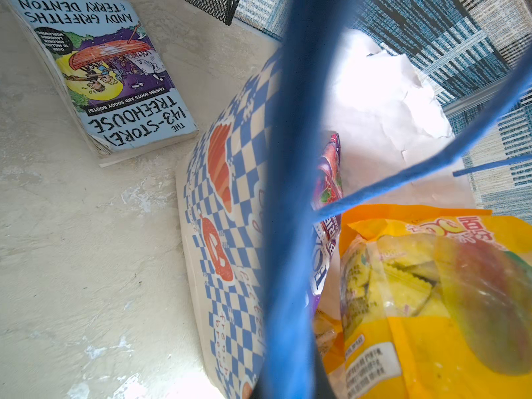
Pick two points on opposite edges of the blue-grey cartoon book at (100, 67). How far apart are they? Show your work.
True size ≈ 13.9 cm
Edge pixels: (59, 91), (150, 40)
Apparent size = √((150 - 59)² + (91 - 40)²) = 104 px
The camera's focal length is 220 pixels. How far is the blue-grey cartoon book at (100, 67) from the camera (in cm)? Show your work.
Depth = focal length · true size / apparent size = 220 · 13.9 / 104 = 29.4 cm
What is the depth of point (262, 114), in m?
0.11
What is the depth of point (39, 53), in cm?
24.8
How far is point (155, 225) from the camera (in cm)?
30.0
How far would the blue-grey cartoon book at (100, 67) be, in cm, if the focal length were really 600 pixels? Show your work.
Depth = focal length · true size / apparent size = 600 · 13.9 / 104 = 80.2 cm
